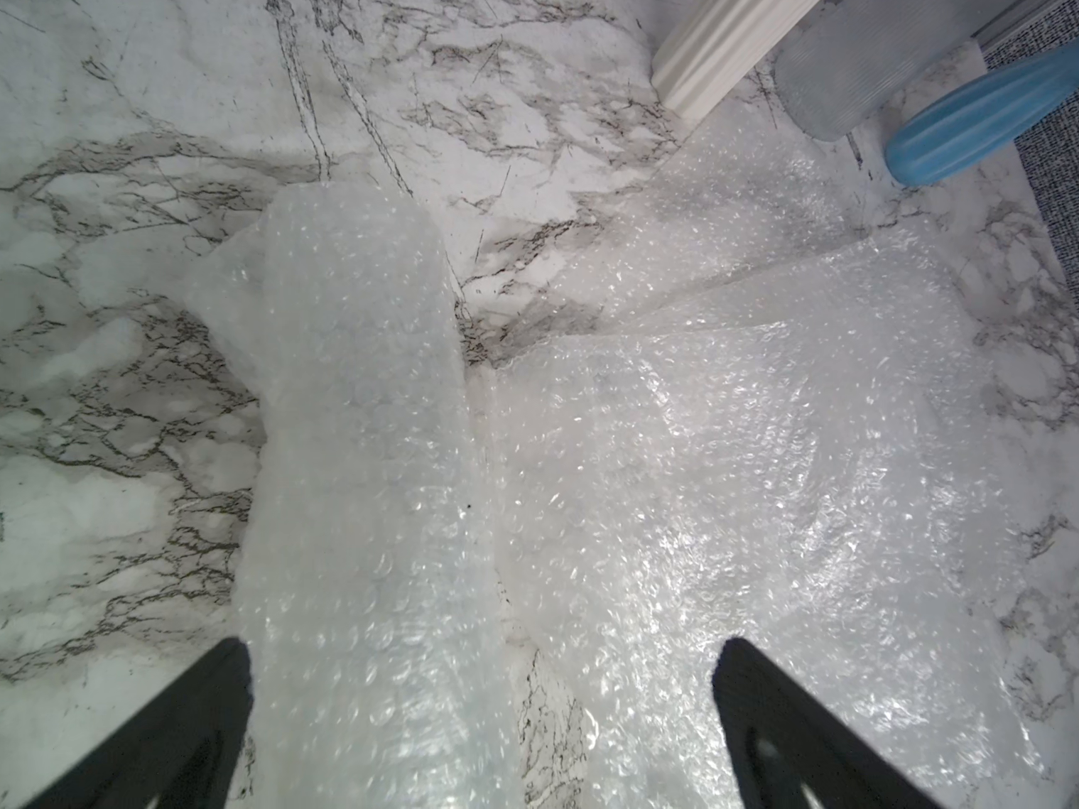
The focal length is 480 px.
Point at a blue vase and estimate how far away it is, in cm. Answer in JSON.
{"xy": [992, 109], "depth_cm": 37.3}
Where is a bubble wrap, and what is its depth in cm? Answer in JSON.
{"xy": [367, 576], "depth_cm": 14.9}
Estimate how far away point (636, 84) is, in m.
0.347
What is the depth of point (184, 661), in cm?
19.2
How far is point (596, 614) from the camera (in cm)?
25.4
